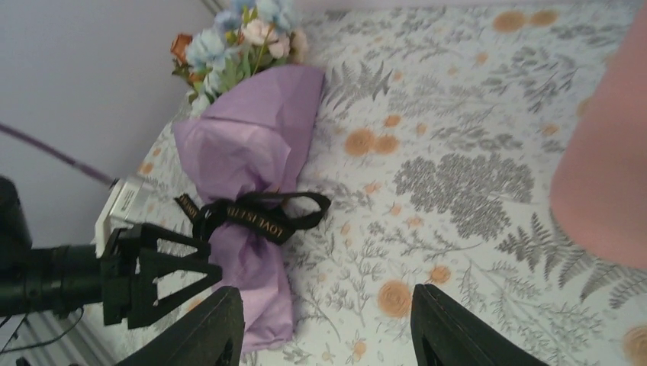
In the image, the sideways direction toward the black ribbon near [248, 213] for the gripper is left.
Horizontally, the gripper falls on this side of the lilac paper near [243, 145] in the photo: right
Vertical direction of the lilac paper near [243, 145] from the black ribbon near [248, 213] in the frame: up
